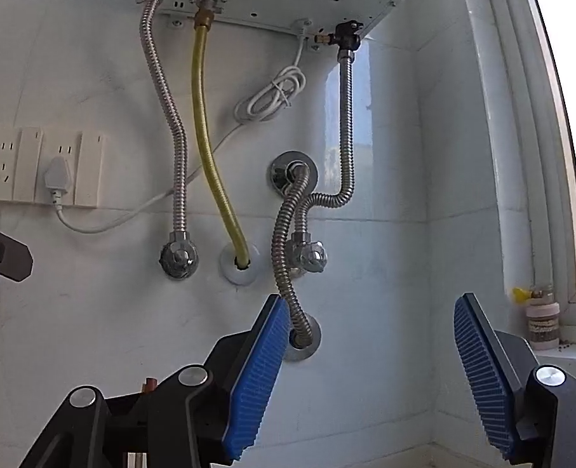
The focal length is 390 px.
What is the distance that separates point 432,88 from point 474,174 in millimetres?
175

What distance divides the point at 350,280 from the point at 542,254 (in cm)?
26.5

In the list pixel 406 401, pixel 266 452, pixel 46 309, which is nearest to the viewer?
pixel 46 309

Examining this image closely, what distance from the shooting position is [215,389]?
0.273ft

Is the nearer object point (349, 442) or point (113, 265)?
point (113, 265)

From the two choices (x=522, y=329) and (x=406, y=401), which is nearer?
(x=522, y=329)

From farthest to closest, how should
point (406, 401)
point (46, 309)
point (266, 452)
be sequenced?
point (406, 401), point (266, 452), point (46, 309)

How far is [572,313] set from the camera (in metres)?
0.390

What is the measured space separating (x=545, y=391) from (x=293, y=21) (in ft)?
1.773

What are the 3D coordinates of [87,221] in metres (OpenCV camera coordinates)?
(-0.241, -0.011, 0.423)

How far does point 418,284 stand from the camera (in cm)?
56.1

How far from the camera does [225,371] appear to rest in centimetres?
8.7

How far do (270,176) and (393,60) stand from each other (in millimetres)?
302

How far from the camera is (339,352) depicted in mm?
510

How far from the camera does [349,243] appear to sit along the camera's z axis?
20.90 inches

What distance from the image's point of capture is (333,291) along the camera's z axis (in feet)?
1.694

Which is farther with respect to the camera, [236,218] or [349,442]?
[349,442]

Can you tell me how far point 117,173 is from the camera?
438 millimetres

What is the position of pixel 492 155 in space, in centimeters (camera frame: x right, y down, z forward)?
(26.3, -10.2, 44.9)

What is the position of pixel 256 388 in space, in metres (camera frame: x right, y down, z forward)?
(-0.009, 0.038, 0.091)

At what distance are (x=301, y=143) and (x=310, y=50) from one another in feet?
0.495

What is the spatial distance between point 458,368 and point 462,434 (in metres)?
0.105

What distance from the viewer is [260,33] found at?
1.682 feet
